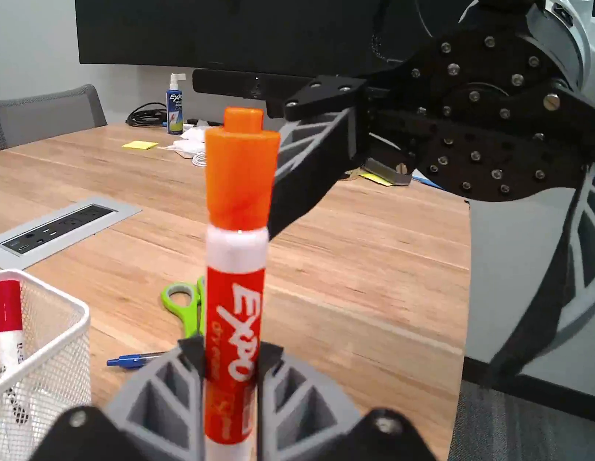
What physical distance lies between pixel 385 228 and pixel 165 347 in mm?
439

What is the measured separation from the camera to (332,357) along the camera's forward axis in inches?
13.51

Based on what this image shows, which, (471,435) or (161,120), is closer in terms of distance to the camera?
(471,435)

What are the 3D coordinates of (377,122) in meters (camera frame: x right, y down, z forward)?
(0.039, -0.051, 0.176)

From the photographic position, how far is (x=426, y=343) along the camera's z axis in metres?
0.383

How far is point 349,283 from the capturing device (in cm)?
46.8

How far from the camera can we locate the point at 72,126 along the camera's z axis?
1099 mm

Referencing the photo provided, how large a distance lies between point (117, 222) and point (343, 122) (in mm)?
485

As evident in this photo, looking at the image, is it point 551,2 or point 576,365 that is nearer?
point 551,2

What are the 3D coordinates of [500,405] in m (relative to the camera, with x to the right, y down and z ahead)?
(0.747, 0.618, 1.249)

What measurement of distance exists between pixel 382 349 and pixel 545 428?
1262 mm

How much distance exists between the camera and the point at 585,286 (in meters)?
0.082

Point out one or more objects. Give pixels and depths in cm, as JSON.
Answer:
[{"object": "marker", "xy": [237, 289], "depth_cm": 9.3}]

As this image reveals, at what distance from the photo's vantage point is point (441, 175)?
18.0 cm

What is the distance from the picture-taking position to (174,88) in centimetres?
109.4

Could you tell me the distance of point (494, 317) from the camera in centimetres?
123.1

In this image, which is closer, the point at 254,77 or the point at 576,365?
the point at 254,77

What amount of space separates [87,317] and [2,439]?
82mm
